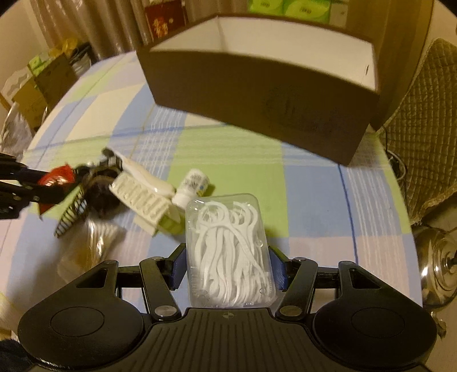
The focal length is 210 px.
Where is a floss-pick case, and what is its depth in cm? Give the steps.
Location: (228, 252)
Edges: (186, 254), (268, 249)
Size in pixels = √((268 - 186)² + (254 - 249)²) = 82 px
Real size ≈ 4.5 cm
Depth = focal length × real size / size in pixels = 210 × 4.5 / 82 = 11.5 cm
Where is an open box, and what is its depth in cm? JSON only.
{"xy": [266, 77], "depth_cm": 20.3}
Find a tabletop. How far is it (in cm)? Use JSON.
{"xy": [311, 197], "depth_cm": 23.3}
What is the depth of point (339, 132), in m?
0.21
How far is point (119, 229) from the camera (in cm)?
22.7
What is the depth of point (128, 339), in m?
0.04
